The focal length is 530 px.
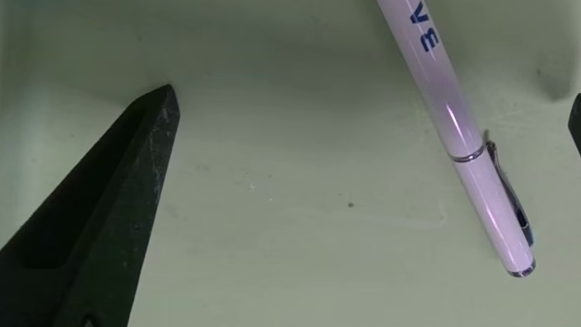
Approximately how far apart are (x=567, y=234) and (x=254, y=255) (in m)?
0.092

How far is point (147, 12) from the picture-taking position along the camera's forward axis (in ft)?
0.375

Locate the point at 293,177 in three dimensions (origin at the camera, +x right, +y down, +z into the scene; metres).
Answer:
(0.001, 0.003, 0.139)

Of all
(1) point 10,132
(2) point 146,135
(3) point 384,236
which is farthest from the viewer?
(3) point 384,236

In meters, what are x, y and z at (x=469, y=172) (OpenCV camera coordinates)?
(0.045, 0.002, 0.130)

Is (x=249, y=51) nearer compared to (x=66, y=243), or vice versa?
(x=66, y=243)

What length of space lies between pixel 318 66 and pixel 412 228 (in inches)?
2.25

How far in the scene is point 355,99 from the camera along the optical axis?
127 millimetres

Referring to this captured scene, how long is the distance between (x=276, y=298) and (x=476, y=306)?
6.4 centimetres

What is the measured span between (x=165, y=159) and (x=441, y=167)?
2.75 inches

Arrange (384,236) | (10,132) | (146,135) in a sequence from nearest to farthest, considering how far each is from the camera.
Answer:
(146,135), (10,132), (384,236)

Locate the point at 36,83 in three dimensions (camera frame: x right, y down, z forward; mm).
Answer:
(-57, -18, 124)

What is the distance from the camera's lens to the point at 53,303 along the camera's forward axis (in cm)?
7.2

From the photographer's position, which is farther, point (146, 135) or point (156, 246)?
point (156, 246)

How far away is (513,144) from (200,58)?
0.082 metres

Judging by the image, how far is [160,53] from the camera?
0.120 meters

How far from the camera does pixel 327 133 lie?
13.2 centimetres

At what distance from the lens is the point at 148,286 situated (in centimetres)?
16.1

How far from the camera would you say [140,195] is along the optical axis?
0.333 feet

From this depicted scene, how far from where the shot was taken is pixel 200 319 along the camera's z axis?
0.554 feet

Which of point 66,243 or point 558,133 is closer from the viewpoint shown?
point 66,243

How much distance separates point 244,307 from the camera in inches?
6.56

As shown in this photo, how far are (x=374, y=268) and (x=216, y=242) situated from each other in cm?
4.7
